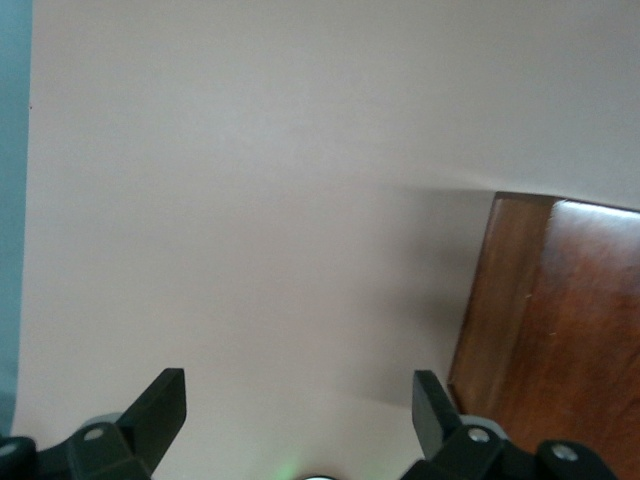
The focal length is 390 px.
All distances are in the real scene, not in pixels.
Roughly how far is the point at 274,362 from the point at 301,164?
36.1 centimetres

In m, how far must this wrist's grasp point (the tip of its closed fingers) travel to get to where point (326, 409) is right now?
0.60

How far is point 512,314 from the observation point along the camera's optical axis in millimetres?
465

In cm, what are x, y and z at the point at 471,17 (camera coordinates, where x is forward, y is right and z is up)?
(58.4, 22.6, 34.5)

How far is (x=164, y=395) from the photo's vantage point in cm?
13.1

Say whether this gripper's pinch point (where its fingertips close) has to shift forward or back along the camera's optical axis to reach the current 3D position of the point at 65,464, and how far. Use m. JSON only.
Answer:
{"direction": "back", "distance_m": 0.065}

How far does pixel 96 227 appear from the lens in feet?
2.36

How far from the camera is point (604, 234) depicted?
0.41 meters

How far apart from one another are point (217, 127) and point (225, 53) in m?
0.12

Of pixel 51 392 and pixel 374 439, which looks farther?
pixel 51 392

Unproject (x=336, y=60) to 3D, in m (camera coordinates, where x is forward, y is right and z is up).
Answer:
(0.619, 0.021, 0.295)

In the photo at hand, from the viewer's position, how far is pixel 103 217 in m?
0.71

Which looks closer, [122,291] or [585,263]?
[585,263]

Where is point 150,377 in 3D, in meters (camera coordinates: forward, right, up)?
(0.753, -0.338, -0.260)

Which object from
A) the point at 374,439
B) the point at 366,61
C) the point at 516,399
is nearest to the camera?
the point at 516,399

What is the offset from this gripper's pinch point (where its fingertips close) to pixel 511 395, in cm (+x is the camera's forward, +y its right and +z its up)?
(28.7, 23.1, -11.5)

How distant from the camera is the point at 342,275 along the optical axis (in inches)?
26.45

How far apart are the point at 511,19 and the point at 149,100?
599 millimetres

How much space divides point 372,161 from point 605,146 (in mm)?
354

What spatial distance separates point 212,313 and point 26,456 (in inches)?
25.06

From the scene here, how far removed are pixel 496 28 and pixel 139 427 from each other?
26.87 inches

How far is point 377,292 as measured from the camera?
66.9 cm

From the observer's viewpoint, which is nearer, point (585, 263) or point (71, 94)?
point (585, 263)

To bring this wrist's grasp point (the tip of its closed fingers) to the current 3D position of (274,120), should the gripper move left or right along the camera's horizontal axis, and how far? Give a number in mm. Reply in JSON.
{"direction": "left", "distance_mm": 71}

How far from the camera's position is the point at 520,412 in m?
0.45

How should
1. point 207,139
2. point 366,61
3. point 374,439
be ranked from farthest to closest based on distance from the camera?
point 374,439, point 207,139, point 366,61

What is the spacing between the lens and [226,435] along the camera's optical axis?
2.464 feet
